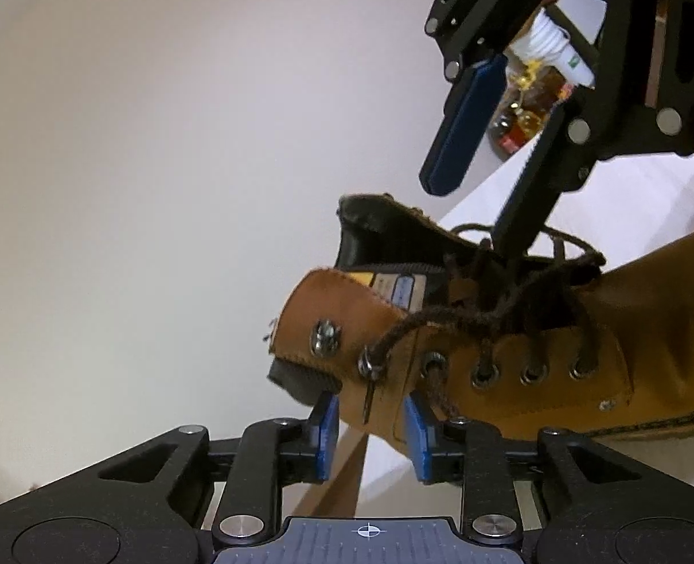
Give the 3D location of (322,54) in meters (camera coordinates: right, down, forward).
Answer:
(-0.117, -1.012, 1.732)

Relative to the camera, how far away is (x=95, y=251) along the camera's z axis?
56.02 inches

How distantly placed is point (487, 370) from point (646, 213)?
8.66 inches

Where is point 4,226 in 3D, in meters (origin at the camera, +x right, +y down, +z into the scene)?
(-1.343, -0.230, 1.284)

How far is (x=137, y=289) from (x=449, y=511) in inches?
58.32

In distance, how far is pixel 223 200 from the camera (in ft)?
5.22

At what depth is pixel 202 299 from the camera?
1558 mm

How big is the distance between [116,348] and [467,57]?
1.62 m

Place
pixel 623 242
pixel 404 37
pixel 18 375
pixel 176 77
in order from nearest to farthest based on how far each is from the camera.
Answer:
pixel 623 242, pixel 18 375, pixel 176 77, pixel 404 37

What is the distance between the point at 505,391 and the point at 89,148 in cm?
172.9

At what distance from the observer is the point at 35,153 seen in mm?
1325

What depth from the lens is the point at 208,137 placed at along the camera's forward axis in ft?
5.15

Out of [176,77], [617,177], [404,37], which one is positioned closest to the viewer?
[617,177]

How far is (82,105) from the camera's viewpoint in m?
1.39

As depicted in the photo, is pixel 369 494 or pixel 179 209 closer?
pixel 369 494

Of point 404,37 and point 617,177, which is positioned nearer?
point 617,177

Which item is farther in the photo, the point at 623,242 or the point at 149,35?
the point at 149,35

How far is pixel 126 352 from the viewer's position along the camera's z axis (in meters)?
1.45

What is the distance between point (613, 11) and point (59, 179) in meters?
1.78

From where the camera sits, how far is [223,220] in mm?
1592

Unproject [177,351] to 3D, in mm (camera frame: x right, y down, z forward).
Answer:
(-636, 254, 1519)

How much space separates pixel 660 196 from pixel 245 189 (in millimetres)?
1522

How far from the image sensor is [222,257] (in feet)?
5.21
